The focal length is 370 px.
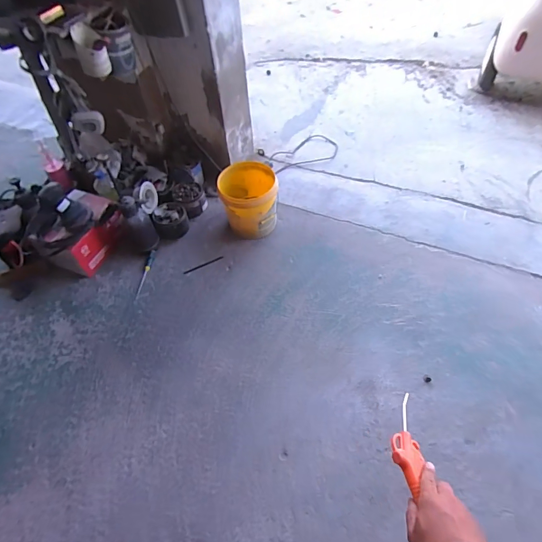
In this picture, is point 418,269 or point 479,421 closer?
point 479,421

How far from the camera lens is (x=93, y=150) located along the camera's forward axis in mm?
1720

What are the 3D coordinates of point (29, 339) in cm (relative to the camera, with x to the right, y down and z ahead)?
(-96.1, 27.1, 149.9)

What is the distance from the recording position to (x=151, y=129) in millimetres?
1803

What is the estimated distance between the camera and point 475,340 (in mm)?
1385

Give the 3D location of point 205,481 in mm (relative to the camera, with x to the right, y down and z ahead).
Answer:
(-204, 655, 1151)

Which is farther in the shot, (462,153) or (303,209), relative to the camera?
(462,153)

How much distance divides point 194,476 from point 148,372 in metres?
0.400

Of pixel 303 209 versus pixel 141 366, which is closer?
pixel 141 366

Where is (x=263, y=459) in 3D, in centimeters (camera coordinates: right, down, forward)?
(-2.5, 60.0, 117.5)

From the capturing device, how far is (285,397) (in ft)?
4.285

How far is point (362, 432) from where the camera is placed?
1.197 meters

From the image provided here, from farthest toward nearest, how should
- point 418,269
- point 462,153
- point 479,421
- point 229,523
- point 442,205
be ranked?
point 462,153 > point 442,205 > point 418,269 > point 479,421 > point 229,523

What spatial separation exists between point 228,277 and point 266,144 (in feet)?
3.472

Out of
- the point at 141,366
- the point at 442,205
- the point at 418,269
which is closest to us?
the point at 141,366

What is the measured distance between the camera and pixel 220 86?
1.610 m

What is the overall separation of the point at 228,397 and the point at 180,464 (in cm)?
25.4

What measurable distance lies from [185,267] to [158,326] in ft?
0.983

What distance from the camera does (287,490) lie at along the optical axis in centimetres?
111.4

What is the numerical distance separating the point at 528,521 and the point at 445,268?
2.973ft

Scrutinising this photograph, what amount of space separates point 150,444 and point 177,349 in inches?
13.36

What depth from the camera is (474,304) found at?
4.819 feet

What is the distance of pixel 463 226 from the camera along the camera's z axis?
5.592 ft
